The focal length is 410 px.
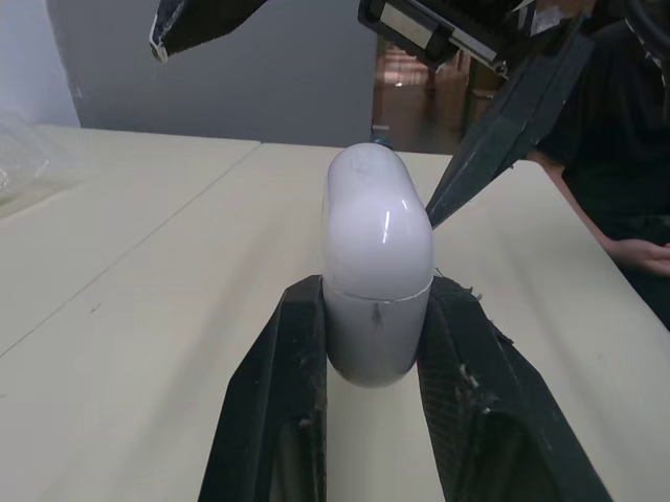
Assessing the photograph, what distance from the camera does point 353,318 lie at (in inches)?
2.88

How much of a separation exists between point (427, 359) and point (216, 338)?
0.671 feet

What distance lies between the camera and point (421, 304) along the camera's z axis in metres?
0.075

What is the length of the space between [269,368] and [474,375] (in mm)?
32

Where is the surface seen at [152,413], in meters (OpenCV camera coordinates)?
(-0.093, 0.082, 0.206)

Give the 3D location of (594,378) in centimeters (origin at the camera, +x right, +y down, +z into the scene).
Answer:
(14.8, 7.3, 23.3)

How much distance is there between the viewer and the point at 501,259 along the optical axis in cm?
33.7

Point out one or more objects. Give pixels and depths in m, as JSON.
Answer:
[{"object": "smooth white rounded earbud case", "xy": [377, 240], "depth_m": 0.070}]

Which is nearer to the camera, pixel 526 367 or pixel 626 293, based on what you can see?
pixel 526 367

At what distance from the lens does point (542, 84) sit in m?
0.103

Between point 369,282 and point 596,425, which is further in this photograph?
point 596,425

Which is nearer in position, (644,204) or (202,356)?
(202,356)

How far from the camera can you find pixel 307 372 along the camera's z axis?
0.063 meters

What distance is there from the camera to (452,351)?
0.211 feet

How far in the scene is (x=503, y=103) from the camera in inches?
4.02

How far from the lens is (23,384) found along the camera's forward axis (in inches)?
8.79

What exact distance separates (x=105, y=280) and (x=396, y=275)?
0.303m

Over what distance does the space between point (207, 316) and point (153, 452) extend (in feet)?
0.325
